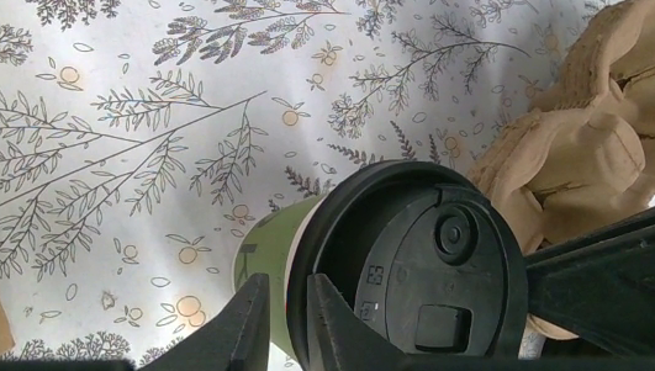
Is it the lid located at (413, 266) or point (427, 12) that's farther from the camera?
point (427, 12)

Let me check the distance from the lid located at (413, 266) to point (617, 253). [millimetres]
67 millimeters

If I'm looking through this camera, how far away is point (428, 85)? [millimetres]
324 millimeters

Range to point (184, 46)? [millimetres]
256 millimeters

